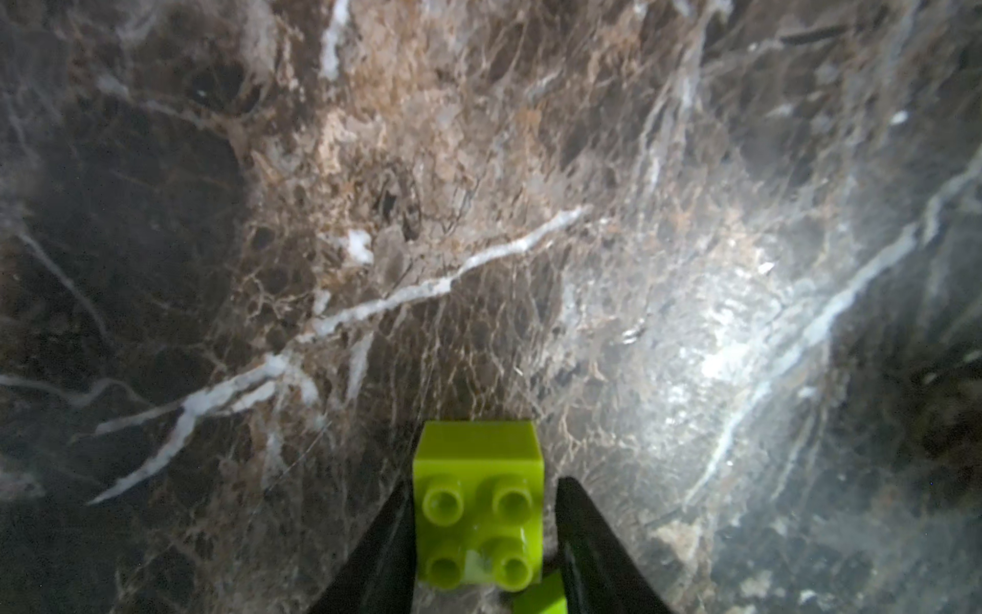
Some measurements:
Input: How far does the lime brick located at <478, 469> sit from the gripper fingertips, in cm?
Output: 2.1cm.
